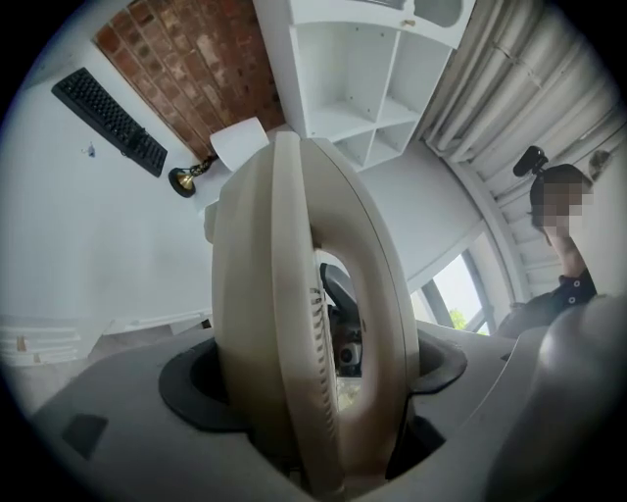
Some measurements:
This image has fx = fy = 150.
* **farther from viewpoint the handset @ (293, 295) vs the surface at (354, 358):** the surface at (354, 358)
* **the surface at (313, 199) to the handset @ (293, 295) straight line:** 1.8 in
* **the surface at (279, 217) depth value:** 2.5 in
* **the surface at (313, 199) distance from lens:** 2.8 in
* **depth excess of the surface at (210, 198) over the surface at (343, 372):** 13.1 in
